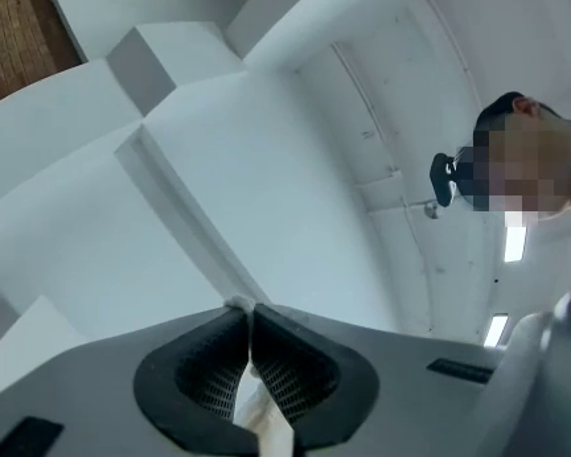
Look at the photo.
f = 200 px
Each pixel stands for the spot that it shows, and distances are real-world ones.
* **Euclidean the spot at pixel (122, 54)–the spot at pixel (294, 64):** 1.51 m.
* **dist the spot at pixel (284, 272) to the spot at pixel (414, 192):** 1.87 m.
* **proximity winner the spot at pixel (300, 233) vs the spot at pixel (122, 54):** The spot at pixel (122, 54).
